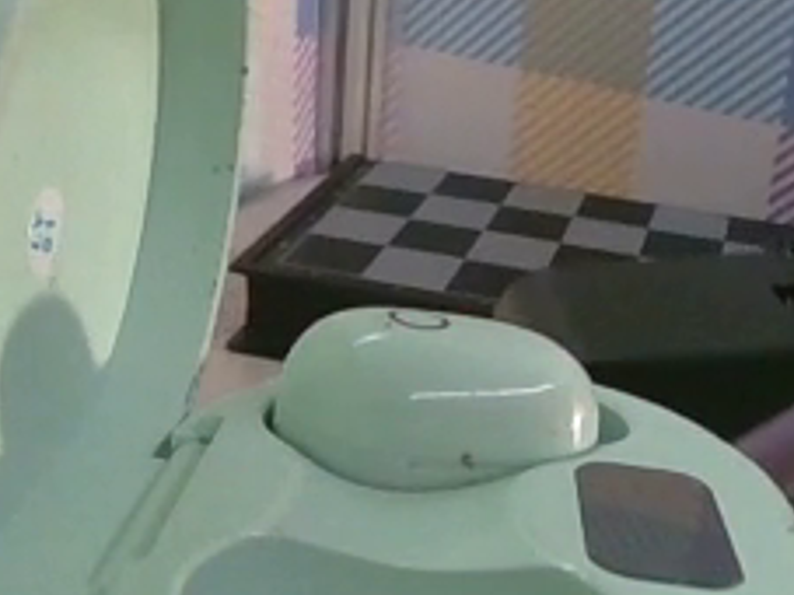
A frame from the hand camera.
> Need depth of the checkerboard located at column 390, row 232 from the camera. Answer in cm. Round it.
69 cm.
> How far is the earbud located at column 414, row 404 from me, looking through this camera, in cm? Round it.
8 cm.
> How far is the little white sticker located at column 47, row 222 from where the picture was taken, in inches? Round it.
3 in.
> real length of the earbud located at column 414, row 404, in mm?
20 mm.
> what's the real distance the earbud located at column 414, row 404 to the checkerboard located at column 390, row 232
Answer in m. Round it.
0.61 m.
